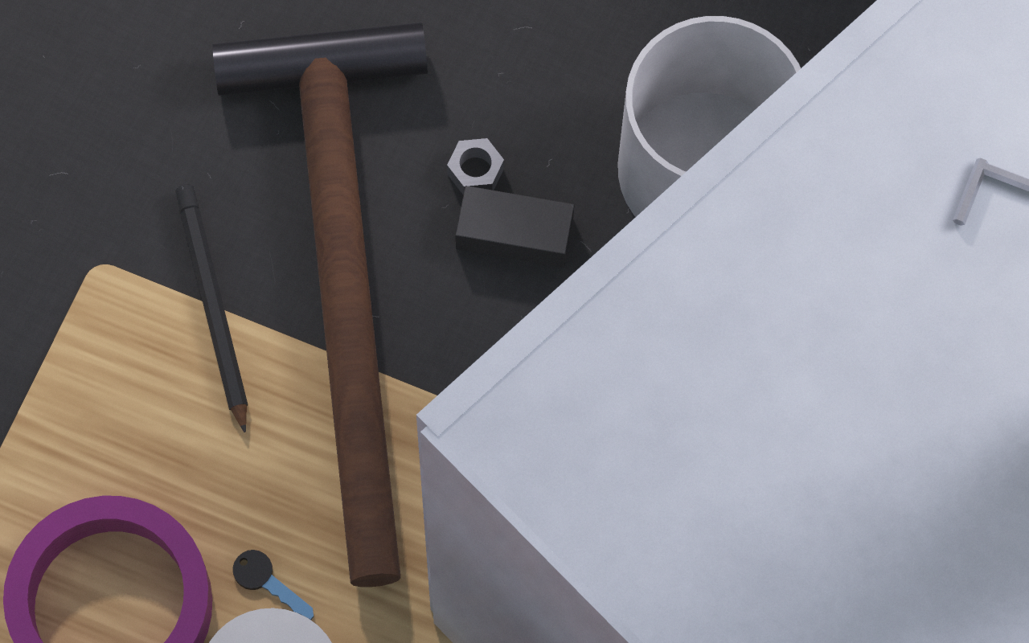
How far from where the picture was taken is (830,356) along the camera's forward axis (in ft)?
3.74

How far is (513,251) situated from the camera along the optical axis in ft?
4.88

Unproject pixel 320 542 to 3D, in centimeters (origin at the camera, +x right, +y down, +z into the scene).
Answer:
(-9.7, 11.0, 144.2)

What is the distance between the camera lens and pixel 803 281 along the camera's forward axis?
3.772ft

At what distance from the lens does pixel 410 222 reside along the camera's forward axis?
1.50m

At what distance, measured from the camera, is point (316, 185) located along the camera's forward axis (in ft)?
4.86

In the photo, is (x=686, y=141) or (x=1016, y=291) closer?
(x=1016, y=291)

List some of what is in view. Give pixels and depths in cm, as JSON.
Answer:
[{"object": "hammer", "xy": [340, 251], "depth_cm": 146.7}, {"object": "pencil", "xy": [212, 303], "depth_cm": 147.4}]

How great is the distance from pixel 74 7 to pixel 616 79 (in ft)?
0.96

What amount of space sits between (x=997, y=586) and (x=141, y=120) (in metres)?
0.60

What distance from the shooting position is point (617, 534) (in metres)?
1.11

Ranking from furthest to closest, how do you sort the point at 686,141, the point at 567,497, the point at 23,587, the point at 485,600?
the point at 686,141 → the point at 23,587 → the point at 485,600 → the point at 567,497

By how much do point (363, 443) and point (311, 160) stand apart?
0.514 feet

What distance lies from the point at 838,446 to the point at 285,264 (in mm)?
448

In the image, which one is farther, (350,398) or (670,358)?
(350,398)

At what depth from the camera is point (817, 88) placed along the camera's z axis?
46.34 inches

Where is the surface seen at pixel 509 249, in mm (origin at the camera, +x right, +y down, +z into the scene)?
(-3, -37, 1484)

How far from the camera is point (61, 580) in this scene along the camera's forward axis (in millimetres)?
1435
